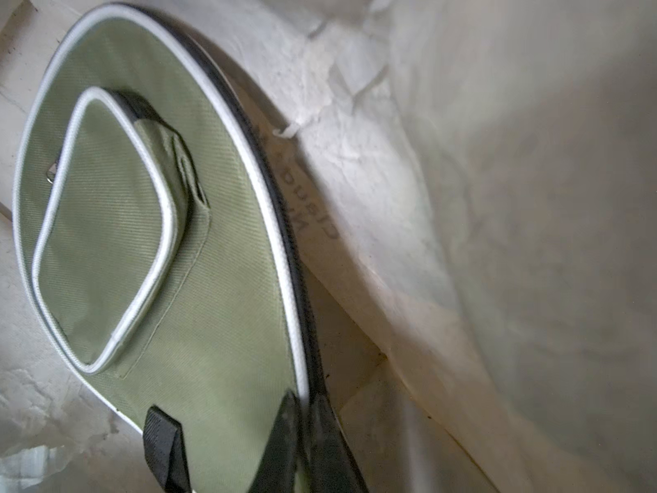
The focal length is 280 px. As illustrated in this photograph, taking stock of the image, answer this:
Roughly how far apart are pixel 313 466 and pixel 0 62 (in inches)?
10.51

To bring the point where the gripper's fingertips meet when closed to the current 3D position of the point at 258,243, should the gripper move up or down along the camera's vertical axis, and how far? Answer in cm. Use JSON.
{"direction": "up", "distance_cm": 5.2}

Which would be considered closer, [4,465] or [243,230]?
[243,230]

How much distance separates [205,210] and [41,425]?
0.181 meters

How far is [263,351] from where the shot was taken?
4.24 inches

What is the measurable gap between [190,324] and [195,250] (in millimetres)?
35

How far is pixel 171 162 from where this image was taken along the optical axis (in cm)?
10.3

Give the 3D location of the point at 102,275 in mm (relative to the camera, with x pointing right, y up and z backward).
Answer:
(-121, -15, -137)

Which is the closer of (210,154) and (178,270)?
(210,154)

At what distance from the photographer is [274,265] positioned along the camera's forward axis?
9.4 cm

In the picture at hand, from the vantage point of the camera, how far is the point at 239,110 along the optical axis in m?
0.088

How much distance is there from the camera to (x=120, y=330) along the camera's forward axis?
140mm

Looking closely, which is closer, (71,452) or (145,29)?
(145,29)

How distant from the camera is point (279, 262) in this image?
3.67 inches

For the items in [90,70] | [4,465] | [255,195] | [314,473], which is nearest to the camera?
[314,473]

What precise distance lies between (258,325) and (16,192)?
0.185 meters

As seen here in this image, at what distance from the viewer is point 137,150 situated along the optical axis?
104 millimetres

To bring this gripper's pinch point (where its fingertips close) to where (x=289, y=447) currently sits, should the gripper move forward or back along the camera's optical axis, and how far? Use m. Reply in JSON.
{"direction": "back", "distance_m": 0.025}

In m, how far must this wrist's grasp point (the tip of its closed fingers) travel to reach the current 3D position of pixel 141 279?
0.092

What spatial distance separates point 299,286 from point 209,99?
0.212 ft

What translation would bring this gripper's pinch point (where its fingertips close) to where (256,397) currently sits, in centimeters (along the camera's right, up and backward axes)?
(-2.2, -0.9, -2.0)

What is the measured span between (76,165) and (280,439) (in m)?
0.150

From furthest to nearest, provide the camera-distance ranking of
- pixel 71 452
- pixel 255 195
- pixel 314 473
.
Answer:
pixel 71 452 > pixel 255 195 > pixel 314 473

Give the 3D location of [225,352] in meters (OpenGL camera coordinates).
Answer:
(-0.046, -0.043, -0.118)

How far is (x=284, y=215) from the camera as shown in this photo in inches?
3.66

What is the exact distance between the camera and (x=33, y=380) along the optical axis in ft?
0.521

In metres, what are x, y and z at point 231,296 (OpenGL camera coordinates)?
(-0.039, -0.019, -0.108)
